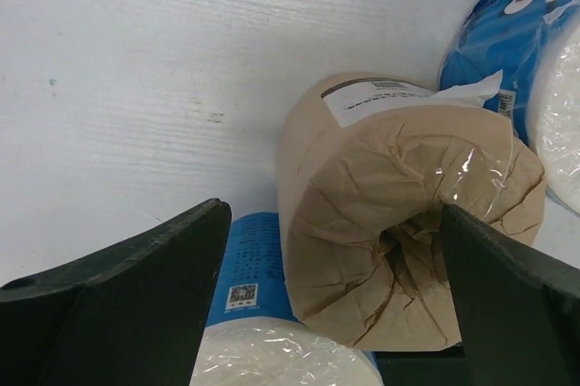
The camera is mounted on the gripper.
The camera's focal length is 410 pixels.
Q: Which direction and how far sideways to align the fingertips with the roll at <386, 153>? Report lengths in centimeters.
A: Looks like 1.8 centimeters to the right.
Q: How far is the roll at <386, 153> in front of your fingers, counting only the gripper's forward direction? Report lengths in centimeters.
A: Still 0.7 centimeters.
